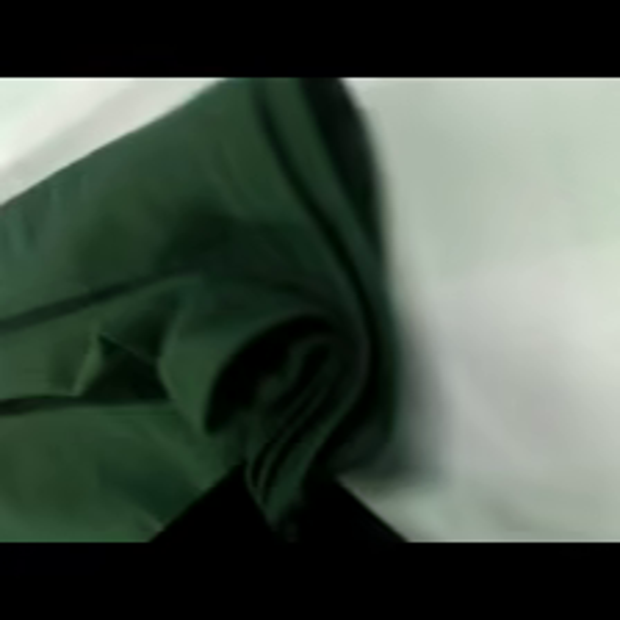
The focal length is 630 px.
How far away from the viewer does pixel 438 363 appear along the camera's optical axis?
142 millimetres

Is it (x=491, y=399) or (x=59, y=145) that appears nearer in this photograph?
(x=491, y=399)

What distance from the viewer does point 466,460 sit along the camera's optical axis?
5.85 inches

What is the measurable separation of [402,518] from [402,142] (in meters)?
0.10

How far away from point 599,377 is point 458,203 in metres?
0.04

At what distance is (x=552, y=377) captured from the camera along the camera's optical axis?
0.416ft

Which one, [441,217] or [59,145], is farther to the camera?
[59,145]

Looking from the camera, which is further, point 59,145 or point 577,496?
point 59,145

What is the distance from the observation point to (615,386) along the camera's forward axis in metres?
0.12

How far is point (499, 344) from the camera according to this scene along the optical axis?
0.13m

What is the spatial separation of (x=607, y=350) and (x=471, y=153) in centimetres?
4.4

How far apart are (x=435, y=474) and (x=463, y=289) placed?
1.97 inches

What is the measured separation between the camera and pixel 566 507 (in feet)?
0.45

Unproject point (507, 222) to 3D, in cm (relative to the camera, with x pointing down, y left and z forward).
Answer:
(-2.3, -4.5, 11.9)

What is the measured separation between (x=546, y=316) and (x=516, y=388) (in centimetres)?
1.8

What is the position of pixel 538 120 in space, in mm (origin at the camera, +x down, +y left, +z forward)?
(-38, -46, 109)

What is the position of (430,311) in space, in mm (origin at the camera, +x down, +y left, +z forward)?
(-7, -35, 138)

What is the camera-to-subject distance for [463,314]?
5.26 inches

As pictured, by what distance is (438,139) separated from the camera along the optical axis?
12.1cm

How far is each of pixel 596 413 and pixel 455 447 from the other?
0.111 feet

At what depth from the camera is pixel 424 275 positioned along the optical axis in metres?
0.14
